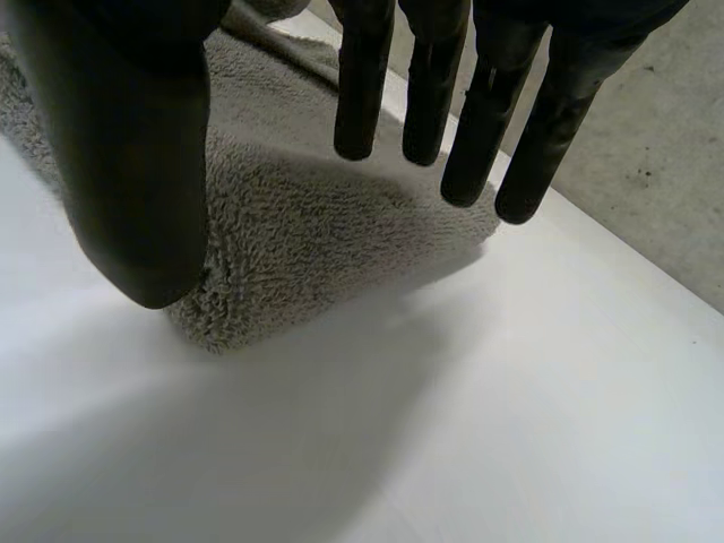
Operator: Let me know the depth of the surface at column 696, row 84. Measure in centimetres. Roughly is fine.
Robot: approximately 48 centimetres
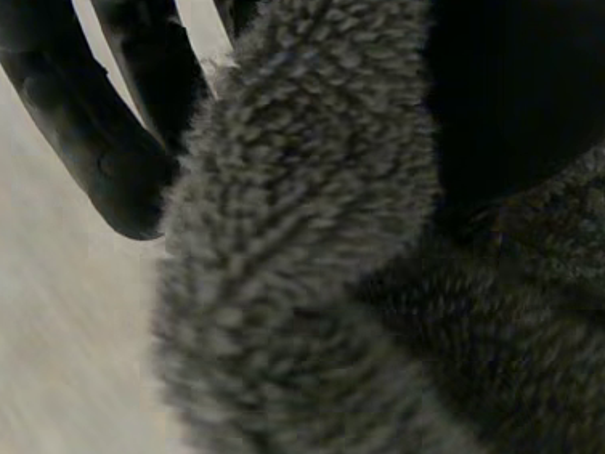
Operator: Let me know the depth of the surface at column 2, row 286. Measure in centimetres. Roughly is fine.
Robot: approximately 60 centimetres
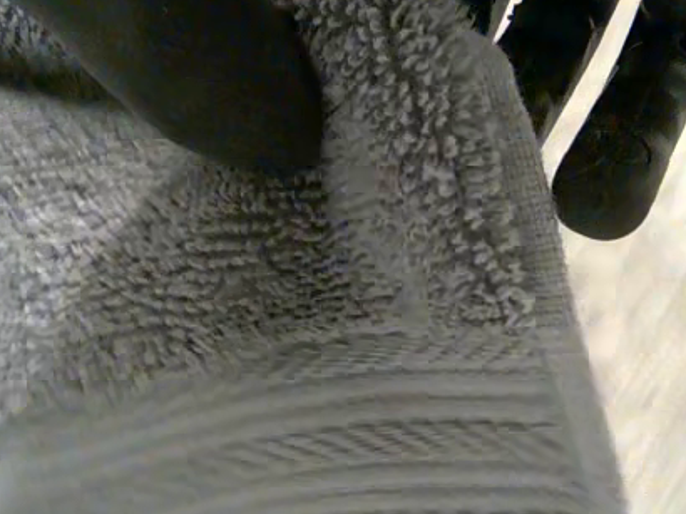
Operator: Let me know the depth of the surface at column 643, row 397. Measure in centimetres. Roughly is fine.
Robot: approximately 54 centimetres
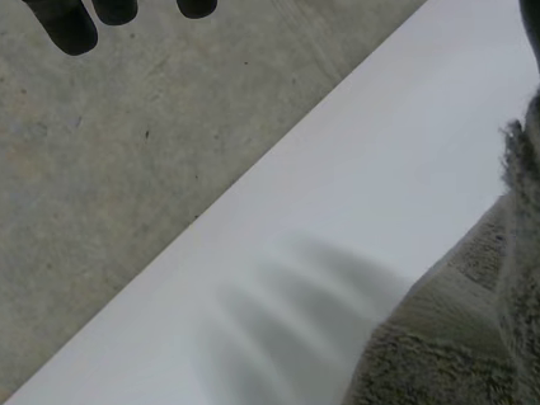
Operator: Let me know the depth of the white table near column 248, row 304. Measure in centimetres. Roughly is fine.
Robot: approximately 33 centimetres
